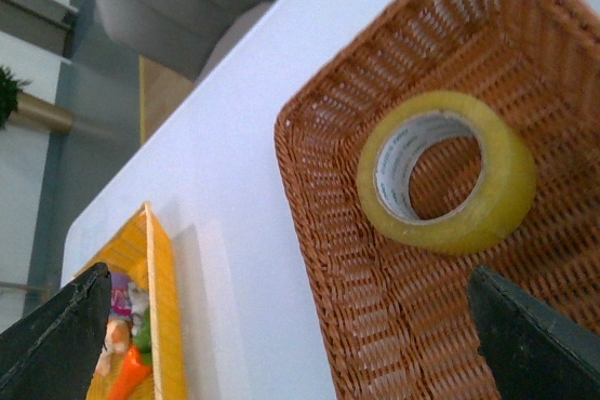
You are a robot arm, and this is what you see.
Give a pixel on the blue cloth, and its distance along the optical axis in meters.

Not in frame.

